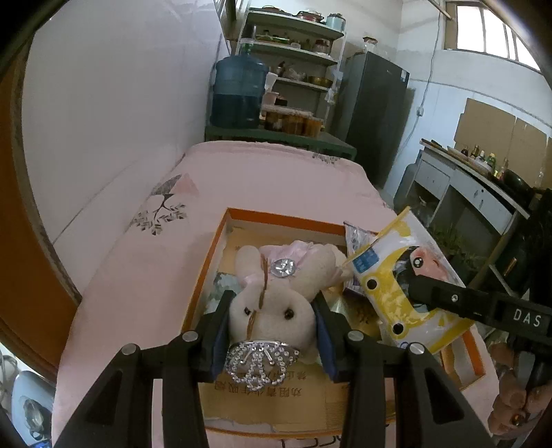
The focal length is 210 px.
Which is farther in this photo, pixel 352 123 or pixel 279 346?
pixel 352 123

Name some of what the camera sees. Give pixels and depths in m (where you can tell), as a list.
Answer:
- pink cover [259,179]: 0.417 m
- orange-rimmed box [275,219]: 0.258 m
- cream plush rabbit [272,299]: 0.093 m
- dark fridge [375,110]: 1.661 m
- blue water jug [238,92]

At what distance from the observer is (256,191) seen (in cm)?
37.7

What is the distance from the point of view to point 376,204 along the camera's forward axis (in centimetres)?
44.0

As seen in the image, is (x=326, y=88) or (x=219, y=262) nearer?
(x=219, y=262)

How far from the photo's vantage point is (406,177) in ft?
4.799

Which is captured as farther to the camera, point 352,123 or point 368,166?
point 368,166

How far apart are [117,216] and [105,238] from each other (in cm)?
4.4

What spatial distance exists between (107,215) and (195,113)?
60.3 cm

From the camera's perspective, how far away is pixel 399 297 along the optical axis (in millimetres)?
132

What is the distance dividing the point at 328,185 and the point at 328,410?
1.436ft

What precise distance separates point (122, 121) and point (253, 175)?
28.4 centimetres

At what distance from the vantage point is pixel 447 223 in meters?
1.081

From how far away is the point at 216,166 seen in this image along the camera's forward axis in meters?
0.443

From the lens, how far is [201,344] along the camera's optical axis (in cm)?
7.4

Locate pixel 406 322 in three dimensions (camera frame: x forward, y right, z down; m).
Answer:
(0.123, 0.096, 0.059)

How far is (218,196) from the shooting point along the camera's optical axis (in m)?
0.341

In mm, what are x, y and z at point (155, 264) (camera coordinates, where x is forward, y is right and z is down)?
(202, -128, 26)
